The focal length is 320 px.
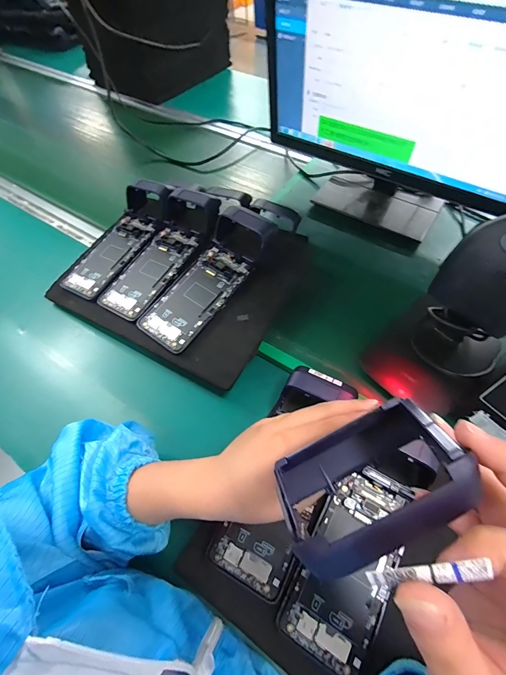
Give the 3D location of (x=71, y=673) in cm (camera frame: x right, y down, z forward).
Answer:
(-7.9, 14.6, 14.1)

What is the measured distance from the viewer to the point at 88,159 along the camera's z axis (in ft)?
3.817

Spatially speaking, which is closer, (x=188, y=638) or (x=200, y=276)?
(x=188, y=638)

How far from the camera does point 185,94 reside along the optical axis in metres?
0.955

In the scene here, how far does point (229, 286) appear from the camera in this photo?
0.440 metres

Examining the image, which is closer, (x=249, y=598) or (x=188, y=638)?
(x=188, y=638)

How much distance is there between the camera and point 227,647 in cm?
22.8

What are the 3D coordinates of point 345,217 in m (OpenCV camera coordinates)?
(0.177, -0.228, 0.618)

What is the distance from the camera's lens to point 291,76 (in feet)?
1.651

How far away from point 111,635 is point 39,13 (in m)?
1.578

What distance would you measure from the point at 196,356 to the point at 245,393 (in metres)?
0.091

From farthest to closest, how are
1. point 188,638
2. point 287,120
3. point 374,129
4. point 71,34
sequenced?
point 71,34 → point 287,120 → point 374,129 → point 188,638

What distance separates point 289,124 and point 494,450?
1.981ft

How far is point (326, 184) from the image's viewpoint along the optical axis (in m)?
0.623

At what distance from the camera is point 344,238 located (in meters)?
0.581

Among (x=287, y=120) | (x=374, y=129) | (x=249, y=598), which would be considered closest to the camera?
(x=249, y=598)

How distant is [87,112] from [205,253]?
3.335 feet

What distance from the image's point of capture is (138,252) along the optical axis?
49.9cm

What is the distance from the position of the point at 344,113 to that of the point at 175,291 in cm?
38.5

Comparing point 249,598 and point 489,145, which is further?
point 489,145

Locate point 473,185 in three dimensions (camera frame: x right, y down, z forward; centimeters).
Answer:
(31.2, -21.4, 45.7)

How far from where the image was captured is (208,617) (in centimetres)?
24.1

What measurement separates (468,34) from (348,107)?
0.172m
